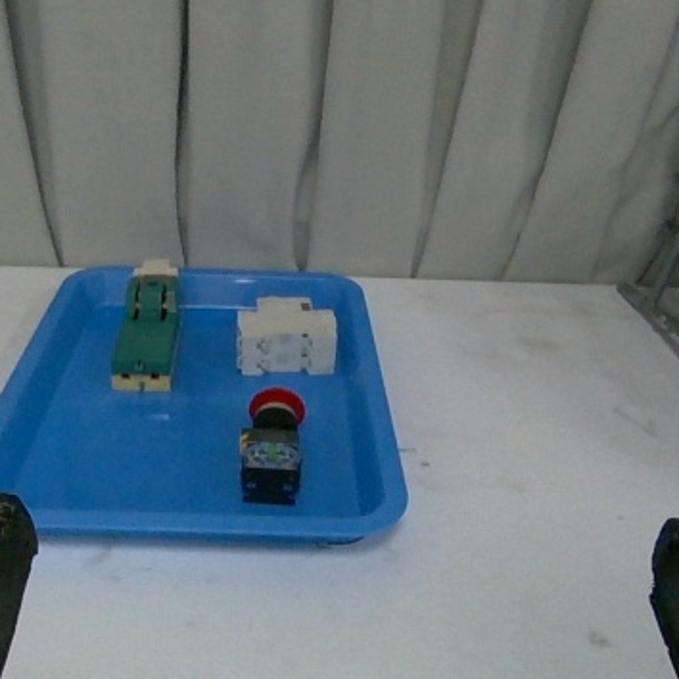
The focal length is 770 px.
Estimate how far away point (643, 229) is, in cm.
71.4
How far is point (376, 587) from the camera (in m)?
0.426
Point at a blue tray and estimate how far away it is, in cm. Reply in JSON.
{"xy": [91, 453], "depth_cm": 51.5}
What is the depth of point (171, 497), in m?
0.480
